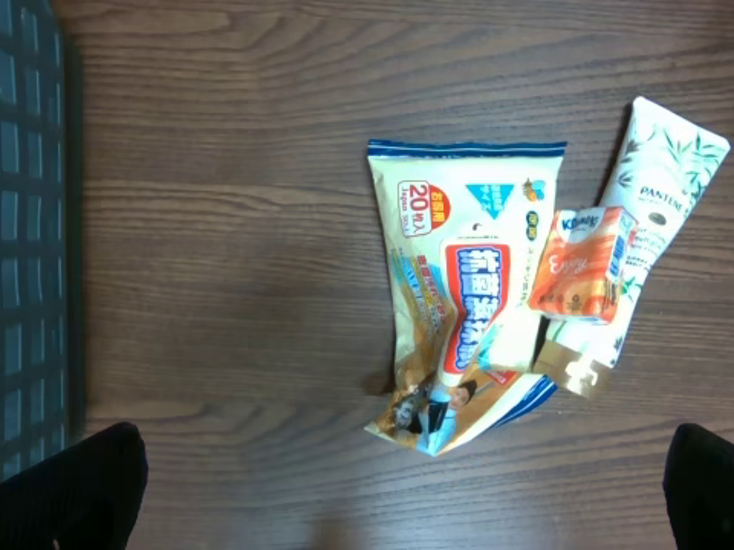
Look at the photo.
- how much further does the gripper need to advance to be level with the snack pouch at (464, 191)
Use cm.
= 24.9
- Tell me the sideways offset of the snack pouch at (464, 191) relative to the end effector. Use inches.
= right: 1.8
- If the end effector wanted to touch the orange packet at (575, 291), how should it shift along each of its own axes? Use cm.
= right: 11.9, down: 8.1, forward: 22.0
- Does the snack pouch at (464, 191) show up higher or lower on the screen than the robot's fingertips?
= higher
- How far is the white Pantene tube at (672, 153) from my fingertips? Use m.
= 0.335
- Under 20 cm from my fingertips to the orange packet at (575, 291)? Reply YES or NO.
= NO
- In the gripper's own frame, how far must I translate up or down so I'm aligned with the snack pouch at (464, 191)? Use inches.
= down: 0.9
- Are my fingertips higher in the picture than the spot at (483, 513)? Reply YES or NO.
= YES
